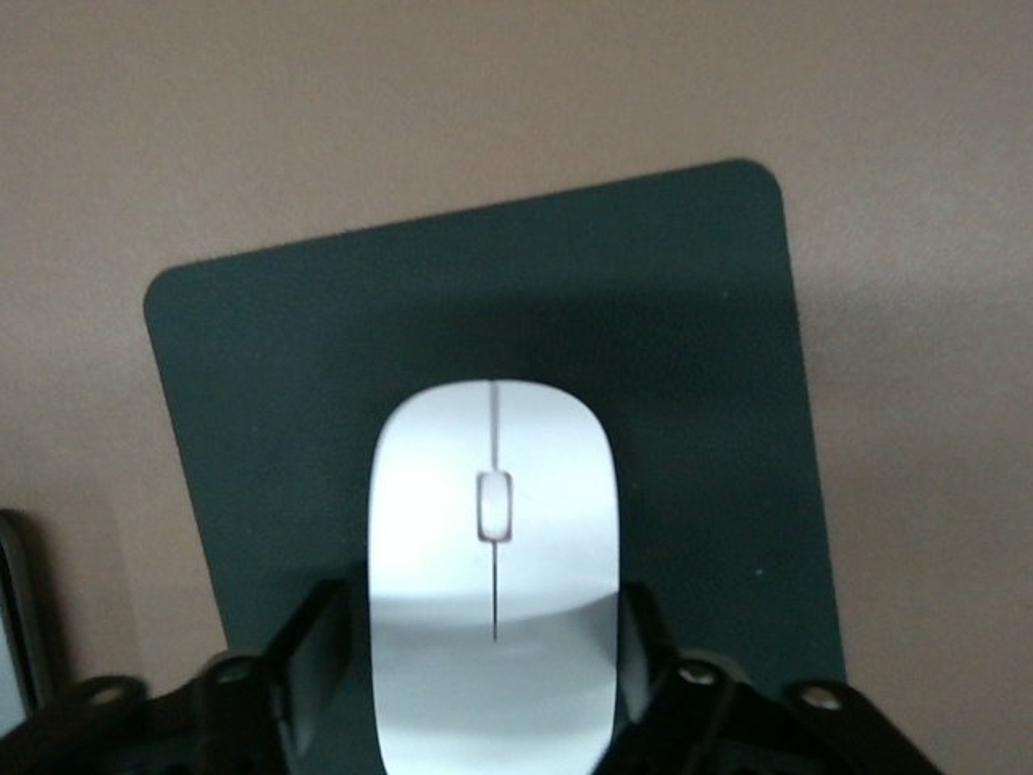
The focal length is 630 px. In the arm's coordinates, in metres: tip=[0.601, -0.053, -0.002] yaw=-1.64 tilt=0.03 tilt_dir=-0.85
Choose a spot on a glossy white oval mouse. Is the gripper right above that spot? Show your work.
Glossy white oval mouse: pixel (496, 573)
Spot straight below the gripper: (482, 631)
Gap right in the picture ≈ 0.004 m
Gap up in the picture ≈ 0.023 m
Picture right, in the arm's axes = (cos(yaw), sin(yaw)) = (cos(-1.64), sin(-1.64)) = (-0.069, -0.998)
Picture up, in the arm's axes = (-sin(yaw), cos(yaw)) = (0.998, -0.069)
Move = gap right · picture right + gap up · picture up = 0.004 · (-0.069, -0.998) + 0.023 · (0.998, -0.069) = (0.023, -0.006) m
New position = tip + move = (0.601, -0.053) + (0.023, -0.006) = (0.624, -0.059) m
Length of the move = √(0.023² + (-0.006)²) = 0.024 m
Lined up (within 0.02 m)? 0.024 ≥ 0.02, so no
